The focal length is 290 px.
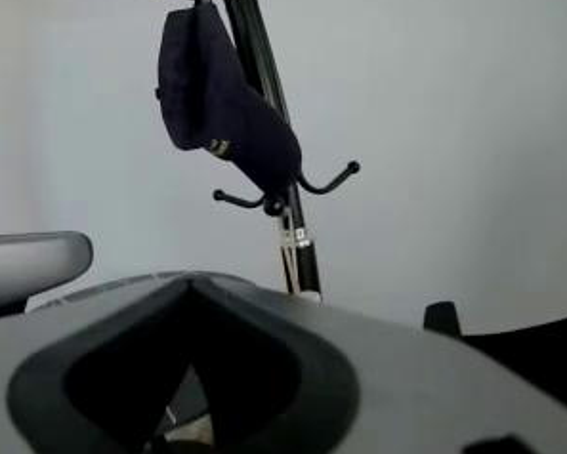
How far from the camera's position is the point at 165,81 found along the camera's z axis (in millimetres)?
289

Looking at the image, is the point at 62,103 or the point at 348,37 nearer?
the point at 348,37

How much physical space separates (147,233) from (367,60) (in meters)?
1.09

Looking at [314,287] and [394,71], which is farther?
[394,71]

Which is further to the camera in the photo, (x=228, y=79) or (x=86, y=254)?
(x=228, y=79)

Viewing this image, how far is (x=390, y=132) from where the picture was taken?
3.060 ft

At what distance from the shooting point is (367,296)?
42.83 inches

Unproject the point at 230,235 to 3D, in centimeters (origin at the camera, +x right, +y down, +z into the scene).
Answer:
(-19.7, 3.6, 110.8)

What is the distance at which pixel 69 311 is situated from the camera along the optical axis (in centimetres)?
6.9

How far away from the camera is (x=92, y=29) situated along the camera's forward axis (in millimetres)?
974

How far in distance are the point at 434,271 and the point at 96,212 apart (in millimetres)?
1412

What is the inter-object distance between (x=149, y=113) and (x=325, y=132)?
714 millimetres

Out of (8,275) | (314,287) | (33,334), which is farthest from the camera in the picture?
(314,287)

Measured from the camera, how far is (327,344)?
0.245ft

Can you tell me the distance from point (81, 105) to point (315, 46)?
3.743 ft

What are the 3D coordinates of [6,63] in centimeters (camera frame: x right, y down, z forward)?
(-164.2, -90.3, 100.4)

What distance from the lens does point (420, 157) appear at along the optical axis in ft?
3.09

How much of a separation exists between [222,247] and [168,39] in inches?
35.46

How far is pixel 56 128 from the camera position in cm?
113.7

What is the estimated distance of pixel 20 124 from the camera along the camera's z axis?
45.75 inches

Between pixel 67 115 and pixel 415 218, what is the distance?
1.61 metres

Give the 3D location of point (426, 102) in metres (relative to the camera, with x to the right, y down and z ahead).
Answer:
(0.486, -0.368, 0.893)

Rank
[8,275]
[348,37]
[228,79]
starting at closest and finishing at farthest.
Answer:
[8,275] < [228,79] < [348,37]
